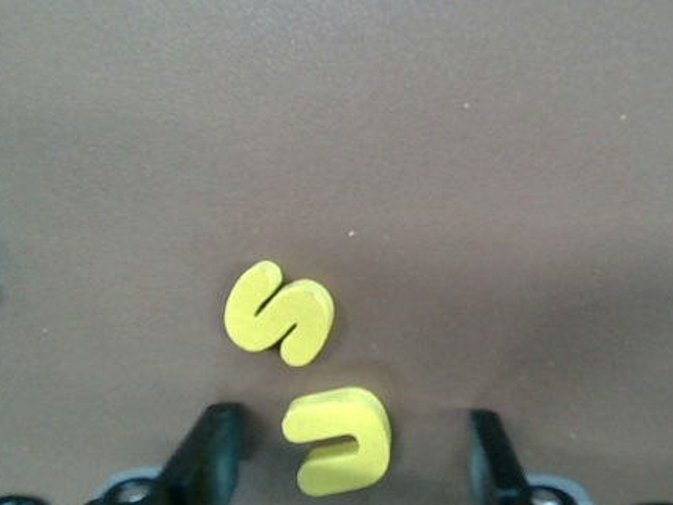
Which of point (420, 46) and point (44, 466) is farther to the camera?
point (44, 466)

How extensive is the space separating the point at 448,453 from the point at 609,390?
0.043 m

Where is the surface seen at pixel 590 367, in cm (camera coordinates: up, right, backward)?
(-2.8, 6.2, -14.4)

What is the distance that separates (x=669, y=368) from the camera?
0.141 metres

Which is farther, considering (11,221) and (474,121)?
(11,221)

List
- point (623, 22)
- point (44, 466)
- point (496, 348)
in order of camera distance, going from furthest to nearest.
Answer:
point (44, 466) → point (496, 348) → point (623, 22)

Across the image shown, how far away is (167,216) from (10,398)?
0.066 metres

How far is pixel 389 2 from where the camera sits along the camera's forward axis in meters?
0.133

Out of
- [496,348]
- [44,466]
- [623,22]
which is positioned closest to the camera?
[623,22]

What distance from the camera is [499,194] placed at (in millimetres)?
138

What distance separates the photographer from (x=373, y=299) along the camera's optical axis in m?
0.148

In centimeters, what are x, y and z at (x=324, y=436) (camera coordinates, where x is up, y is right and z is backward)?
(-4.4, -0.2, -15.0)

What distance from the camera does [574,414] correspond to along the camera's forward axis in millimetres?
147

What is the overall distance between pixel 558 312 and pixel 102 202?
11.3 centimetres

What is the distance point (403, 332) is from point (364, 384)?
0.66 inches

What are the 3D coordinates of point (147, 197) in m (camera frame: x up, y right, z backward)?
(0.014, -0.045, -0.151)

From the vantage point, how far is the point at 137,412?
16.4cm

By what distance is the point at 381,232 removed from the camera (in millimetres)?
145

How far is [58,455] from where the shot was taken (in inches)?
6.71

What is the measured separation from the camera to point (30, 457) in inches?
6.76

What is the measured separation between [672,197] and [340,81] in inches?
3.19

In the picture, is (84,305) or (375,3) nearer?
(375,3)
